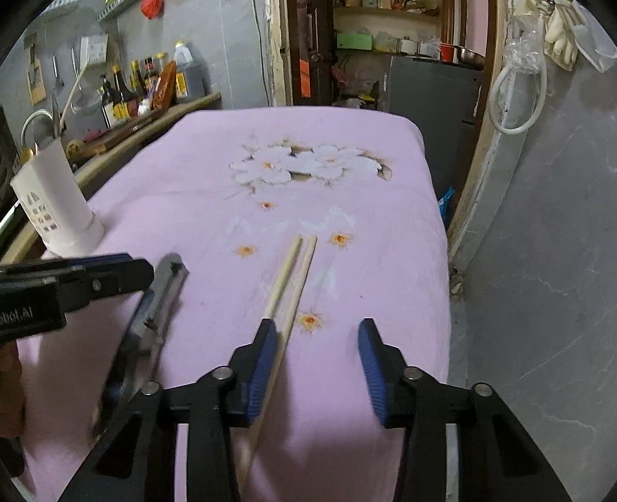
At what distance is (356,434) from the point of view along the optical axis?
0.09m

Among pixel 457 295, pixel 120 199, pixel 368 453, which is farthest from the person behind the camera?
pixel 457 295

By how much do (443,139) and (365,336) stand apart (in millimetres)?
1202

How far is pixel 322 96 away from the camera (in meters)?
1.34

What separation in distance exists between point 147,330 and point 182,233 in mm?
92

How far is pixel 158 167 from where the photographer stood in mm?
308

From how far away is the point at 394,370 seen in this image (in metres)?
0.08

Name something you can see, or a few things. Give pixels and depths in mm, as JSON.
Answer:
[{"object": "chopsticks", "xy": [300, 286], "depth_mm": 149}]

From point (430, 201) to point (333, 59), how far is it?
1704 mm

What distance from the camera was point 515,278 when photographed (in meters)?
0.56

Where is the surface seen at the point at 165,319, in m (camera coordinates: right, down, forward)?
(-0.092, 0.043, 0.136)

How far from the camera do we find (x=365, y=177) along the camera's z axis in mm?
240

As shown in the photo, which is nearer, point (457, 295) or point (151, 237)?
point (151, 237)

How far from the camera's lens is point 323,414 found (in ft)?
0.32

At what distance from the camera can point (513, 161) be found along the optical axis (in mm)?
581

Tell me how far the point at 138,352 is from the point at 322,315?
11.8 centimetres

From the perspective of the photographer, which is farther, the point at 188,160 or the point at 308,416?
the point at 188,160

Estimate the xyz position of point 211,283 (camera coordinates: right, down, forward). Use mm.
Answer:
(-64, 21, 155)
